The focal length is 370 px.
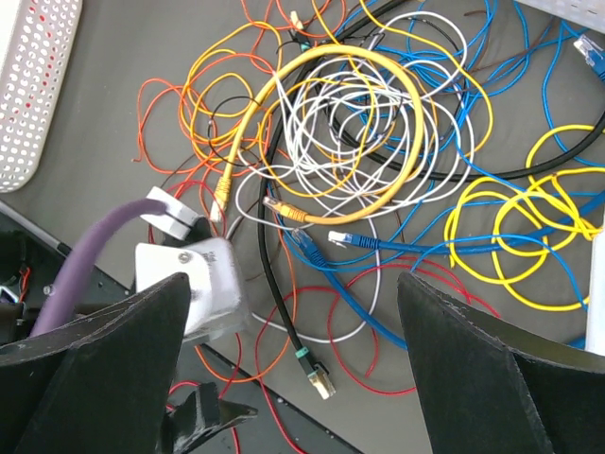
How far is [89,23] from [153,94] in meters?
0.173

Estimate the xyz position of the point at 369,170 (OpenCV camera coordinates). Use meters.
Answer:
(0.057, -0.051, 0.319)

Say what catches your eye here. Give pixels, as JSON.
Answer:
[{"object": "cables", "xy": [350, 123]}]

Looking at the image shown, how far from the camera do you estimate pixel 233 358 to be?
13.46 inches

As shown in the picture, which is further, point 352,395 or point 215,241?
point 352,395

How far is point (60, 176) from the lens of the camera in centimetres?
46.4

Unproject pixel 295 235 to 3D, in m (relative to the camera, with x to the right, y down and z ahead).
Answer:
(-0.006, 0.004, 0.330)

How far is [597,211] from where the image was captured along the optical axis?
254 millimetres

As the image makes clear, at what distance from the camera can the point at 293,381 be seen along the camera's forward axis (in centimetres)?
31.9

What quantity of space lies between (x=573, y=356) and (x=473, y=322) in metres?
0.025

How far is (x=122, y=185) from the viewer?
42.4 centimetres

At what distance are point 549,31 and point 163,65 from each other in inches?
15.19

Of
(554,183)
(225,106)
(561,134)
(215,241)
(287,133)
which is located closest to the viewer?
(215,241)

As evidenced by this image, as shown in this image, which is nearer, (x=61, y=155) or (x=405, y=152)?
(x=405, y=152)

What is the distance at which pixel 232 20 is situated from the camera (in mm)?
403

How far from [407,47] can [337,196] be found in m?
0.144

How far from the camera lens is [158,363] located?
11.4 centimetres

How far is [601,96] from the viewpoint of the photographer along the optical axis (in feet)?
0.878
